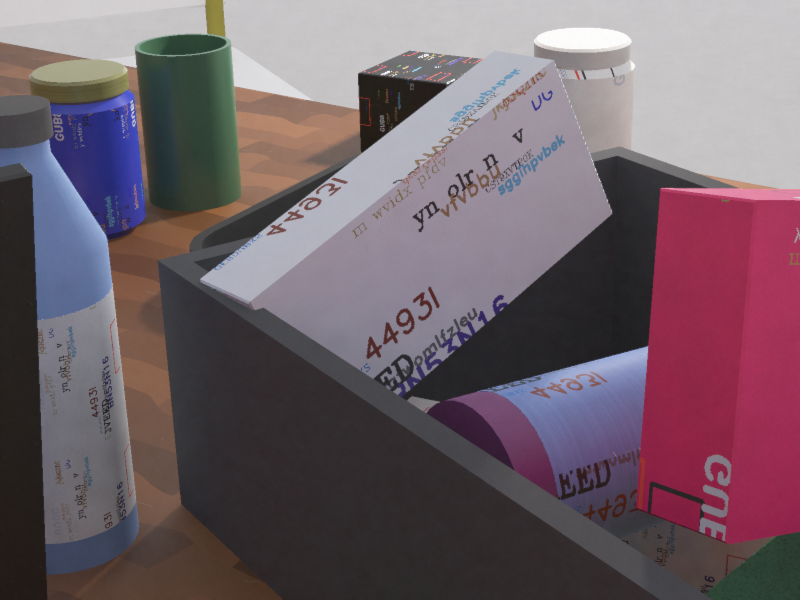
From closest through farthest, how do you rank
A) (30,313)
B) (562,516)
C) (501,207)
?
(562,516)
(30,313)
(501,207)

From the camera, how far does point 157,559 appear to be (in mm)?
646

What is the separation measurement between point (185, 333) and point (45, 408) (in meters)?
0.07

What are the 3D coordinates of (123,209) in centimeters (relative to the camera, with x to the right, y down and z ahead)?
(-18.4, -6.0, 100.2)

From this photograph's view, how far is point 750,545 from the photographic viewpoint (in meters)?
0.58

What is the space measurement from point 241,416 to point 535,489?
0.18 metres

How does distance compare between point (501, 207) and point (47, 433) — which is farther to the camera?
point (501, 207)

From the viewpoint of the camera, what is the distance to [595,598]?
1.400 feet

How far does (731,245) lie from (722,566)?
21.2 centimetres

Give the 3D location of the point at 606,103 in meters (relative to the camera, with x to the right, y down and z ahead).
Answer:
(0.144, -0.137, 1.047)

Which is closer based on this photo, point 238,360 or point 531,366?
point 238,360

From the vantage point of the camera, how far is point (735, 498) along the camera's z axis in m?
0.43

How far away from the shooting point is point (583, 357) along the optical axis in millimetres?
789

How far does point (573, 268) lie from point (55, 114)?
1.260 ft

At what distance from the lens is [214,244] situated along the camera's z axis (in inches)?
36.85

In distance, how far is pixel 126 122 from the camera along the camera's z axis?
0.99 meters

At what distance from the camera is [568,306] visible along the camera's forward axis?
2.531 ft

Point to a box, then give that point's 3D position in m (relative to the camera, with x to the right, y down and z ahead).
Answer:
(430, 224), at (0.013, -0.032, 0.631)
